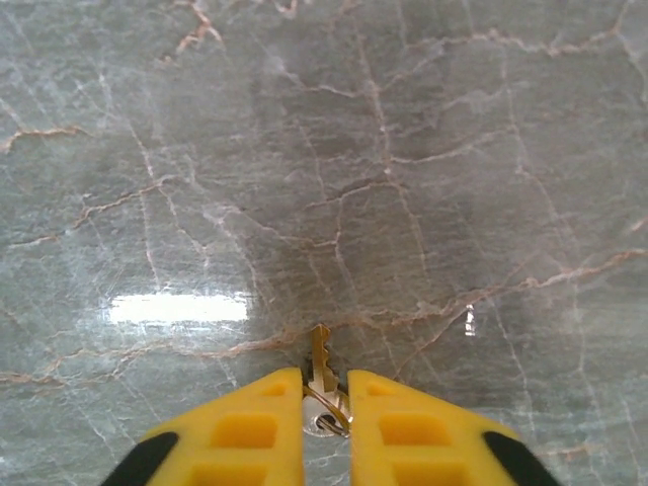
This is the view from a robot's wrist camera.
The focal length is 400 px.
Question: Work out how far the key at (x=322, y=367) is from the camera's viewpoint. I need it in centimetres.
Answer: around 9.0 cm

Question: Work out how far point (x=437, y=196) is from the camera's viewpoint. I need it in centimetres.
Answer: around 7.6 cm

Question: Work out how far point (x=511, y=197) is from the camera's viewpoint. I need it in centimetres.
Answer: around 7.5 cm

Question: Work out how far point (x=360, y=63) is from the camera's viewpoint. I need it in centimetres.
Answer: around 6.8 cm

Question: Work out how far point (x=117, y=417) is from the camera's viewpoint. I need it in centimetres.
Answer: around 10.3 cm

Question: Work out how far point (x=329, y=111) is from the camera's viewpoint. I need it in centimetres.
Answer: around 7.2 cm

